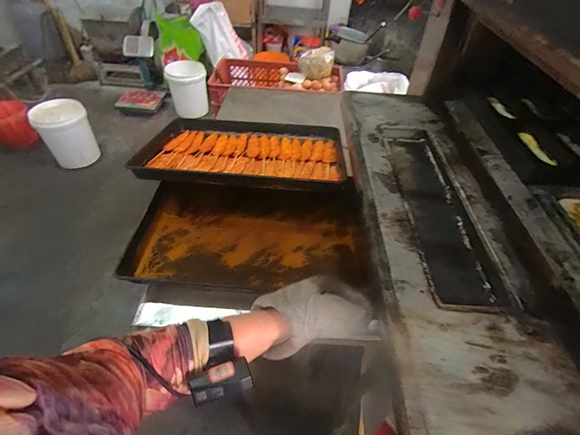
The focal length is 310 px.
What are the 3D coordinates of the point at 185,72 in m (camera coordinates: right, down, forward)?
(-0.842, -1.172, 2.524)

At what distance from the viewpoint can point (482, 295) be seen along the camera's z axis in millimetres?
558

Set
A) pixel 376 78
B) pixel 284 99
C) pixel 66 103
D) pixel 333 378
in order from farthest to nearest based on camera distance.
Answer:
pixel 66 103 > pixel 376 78 > pixel 284 99 > pixel 333 378

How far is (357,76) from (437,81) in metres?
0.793

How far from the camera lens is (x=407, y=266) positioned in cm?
53.6

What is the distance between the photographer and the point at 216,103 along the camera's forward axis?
166.0cm

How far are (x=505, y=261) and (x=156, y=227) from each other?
2.585 feet

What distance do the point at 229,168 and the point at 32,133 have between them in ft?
5.679

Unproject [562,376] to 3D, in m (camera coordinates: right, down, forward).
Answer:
(0.368, 0.215, 0.423)

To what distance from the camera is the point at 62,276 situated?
1.508 m

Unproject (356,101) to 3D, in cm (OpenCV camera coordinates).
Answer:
(20.0, -34.7, 93.7)

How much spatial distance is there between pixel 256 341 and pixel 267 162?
0.663 meters

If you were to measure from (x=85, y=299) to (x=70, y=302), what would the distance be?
0.078 metres

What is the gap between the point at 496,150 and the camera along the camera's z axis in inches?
30.56

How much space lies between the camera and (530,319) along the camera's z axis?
1.580ft

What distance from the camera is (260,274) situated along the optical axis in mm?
755

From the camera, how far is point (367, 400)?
1.024 meters

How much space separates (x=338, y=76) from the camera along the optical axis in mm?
1678

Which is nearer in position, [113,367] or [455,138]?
[113,367]

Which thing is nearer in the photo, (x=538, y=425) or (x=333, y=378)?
(x=538, y=425)

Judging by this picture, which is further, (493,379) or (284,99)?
(284,99)

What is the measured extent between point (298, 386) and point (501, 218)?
881 mm

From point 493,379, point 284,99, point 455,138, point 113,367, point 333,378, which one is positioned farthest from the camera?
point 284,99
